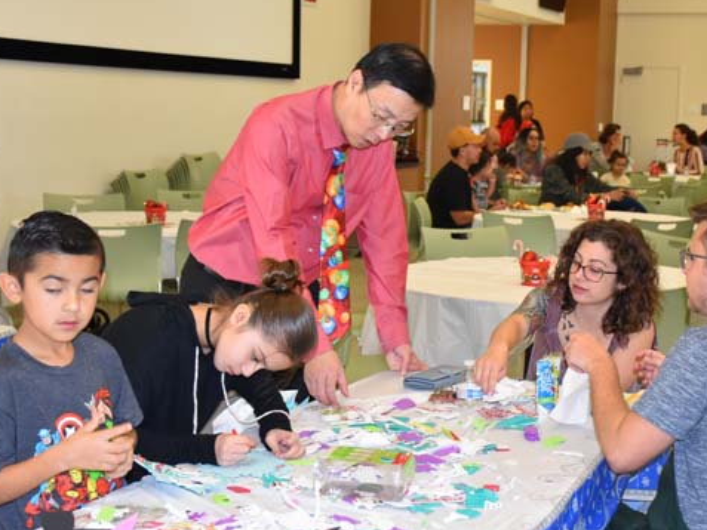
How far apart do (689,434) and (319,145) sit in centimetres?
122

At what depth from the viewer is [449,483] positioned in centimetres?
189

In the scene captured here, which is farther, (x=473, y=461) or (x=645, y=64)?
(x=645, y=64)

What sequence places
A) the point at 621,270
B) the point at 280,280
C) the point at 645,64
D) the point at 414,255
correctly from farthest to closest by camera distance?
the point at 645,64, the point at 414,255, the point at 621,270, the point at 280,280

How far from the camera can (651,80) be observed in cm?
1682

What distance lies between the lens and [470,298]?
4265mm

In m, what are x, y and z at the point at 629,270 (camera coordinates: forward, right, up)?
(2.87, 0.80, -0.02)

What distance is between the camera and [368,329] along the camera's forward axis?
4535mm

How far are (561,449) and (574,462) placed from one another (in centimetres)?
9

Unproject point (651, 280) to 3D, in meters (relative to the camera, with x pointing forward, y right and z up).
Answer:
(2.91, 0.88, -0.05)

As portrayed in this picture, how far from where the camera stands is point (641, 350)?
2886mm

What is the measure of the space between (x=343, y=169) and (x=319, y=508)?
4.08 feet

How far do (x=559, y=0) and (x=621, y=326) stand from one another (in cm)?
1380

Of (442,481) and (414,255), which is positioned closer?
(442,481)

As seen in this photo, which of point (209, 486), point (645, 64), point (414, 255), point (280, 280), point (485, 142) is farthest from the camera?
point (645, 64)

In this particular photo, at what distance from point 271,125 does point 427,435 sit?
92 cm

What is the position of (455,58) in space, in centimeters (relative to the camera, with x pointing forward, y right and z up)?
(1147, 118, 239)

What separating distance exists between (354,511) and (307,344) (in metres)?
0.43

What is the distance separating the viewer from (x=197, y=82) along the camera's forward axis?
341 inches

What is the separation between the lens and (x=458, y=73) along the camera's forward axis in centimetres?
1161

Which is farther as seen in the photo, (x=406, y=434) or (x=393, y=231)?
(x=393, y=231)

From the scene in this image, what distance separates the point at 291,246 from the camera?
2.55 m

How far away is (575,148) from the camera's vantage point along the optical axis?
8.49 meters
